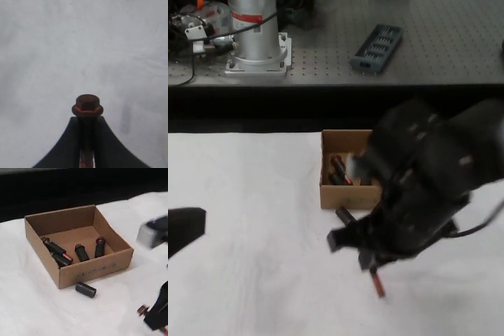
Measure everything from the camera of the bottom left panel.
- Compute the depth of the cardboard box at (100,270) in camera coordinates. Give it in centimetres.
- 49.9 centimetres.
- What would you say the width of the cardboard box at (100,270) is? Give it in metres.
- 0.155 metres.
